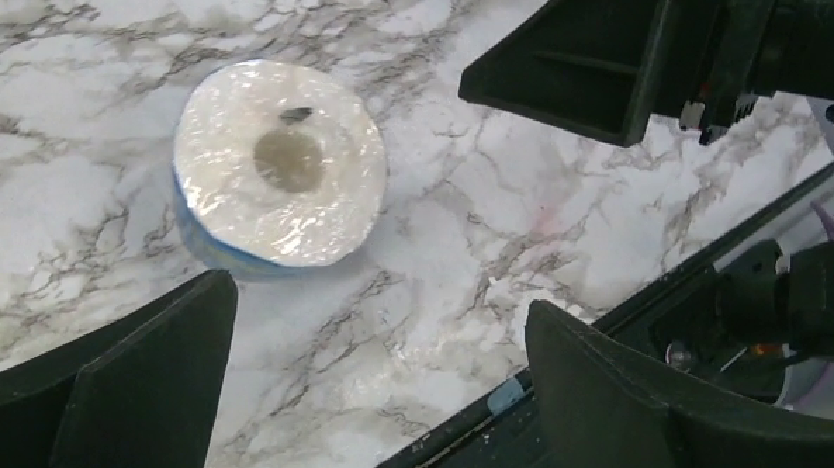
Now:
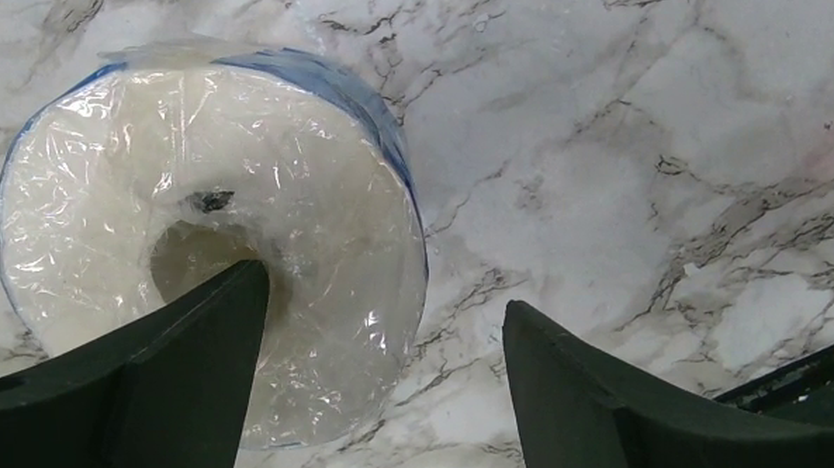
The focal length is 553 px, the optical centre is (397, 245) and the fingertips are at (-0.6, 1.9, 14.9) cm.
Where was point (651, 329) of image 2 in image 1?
[477, 319]
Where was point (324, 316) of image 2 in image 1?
[341, 187]
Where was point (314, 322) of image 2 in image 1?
[336, 188]
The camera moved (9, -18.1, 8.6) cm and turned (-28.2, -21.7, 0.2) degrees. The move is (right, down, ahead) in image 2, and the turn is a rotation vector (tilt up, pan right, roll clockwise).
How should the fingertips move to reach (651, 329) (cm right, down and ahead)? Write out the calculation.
Same point in image 1: (477, 319)
Lens distortion: small
Without the rotation = (477, 319) rotated by (28.2, 21.7, -0.2) degrees = (734, 23)
Shift in y = 23 − 329 = -306 px
Pixels from centre = 23 − 245 = -222 px
Depth = (focal length × move down − pixels from centre × move ahead) / shift = (553 × (-18.1) − (-222) × 8.6) / (-306) = (-10009.3 − (-1909.2)) / (-306) = -8100.1 / (-306) = 26.5 cm
Right of the camera ≈ 12.3 cm
Down from the camera ≈ 4.0 cm
Offset = (right, down, depth) − fingertips = (12.3, 4.0, 26.5) − (-0.6, 1.9, 14.9) = (12.9, 2.1, 11.6) cm
Would closing now pinch that exact spot? no
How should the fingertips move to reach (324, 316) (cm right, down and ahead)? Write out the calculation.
Same point in image 1: (341, 187)
Lens distortion: small
Without the rotation = (341, 187) rotated by (28.2, 21.7, -0.2) degrees = (570, -144)
Shift in y = -144 − 316 = -460 px
Pixels from centre = -144 − 245 = -389 px
Depth = (focal length × move down − pixels from centre × move ahead) / shift = (553 × (-18.1) − (-389) × 8.6) / (-460) = (-10009.3 − (-3345.4)) / (-460) = -6663.9 / (-460) = 14.5 cm
Right of the camera = (x − centre x) × depth / focal length = (324 − 397) × 14.5 / 553 = -1.9 cm
Down from the camera = (y − centre y) × depth / focal length = (316 − 245) × 14.5 / 553 = 1.9 cm
Offset = (right, down, depth) − fingertips = (-1.9, 1.9, 14.5) − (-0.6, 1.9, 14.9) = (-1.3, 0.0, -0.4) cm
Would closing now pinch that exact spot? yes
